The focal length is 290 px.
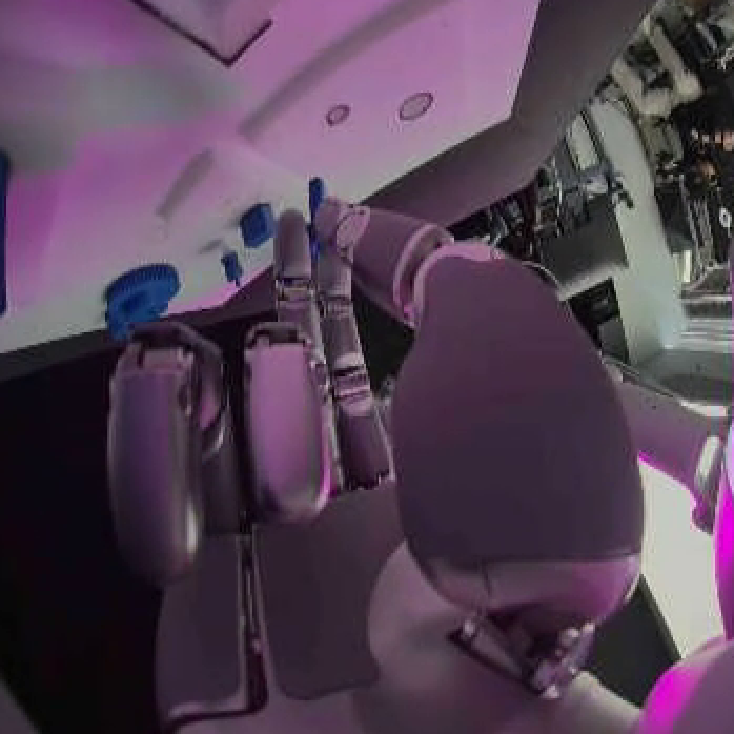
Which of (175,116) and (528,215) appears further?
(528,215)

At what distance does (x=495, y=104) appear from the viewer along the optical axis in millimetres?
165

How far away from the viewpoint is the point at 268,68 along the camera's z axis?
0.08 metres

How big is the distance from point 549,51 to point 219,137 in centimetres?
21.2

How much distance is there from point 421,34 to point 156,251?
190 millimetres

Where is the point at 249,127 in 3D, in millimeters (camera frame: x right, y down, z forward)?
(-57, -86, 106)

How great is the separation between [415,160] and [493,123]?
0.263ft

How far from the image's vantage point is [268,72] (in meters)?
0.08

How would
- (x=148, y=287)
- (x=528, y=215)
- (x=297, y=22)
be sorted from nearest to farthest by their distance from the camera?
1. (x=297, y=22)
2. (x=148, y=287)
3. (x=528, y=215)

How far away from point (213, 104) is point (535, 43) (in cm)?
18.5

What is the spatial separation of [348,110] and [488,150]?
8.60 inches

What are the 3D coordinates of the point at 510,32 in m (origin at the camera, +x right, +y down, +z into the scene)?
(0.075, -0.144, 0.095)

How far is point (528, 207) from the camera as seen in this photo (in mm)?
658

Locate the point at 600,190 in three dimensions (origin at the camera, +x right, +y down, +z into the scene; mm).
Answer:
(1231, -720, 1040)

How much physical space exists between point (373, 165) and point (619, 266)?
150.5 centimetres

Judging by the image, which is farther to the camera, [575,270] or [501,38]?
[575,270]

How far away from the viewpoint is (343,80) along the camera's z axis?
10.0 cm

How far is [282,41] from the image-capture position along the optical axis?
72mm

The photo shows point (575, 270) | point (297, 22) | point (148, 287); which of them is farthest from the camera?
point (575, 270)

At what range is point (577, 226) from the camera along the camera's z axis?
3.637 feet

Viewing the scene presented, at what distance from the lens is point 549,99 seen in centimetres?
17.9

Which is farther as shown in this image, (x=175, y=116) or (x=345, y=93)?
(x=345, y=93)

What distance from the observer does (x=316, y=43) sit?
0.08 meters
